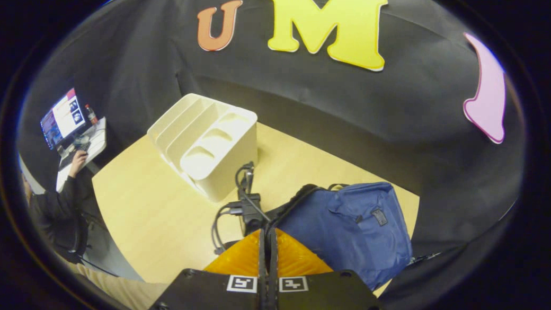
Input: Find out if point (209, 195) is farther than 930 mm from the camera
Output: nope
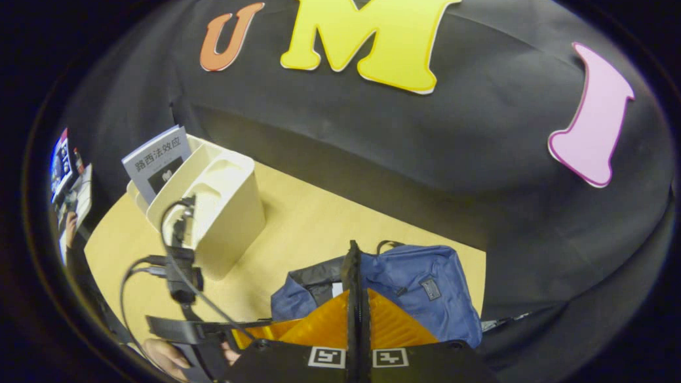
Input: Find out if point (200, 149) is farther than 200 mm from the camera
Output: yep
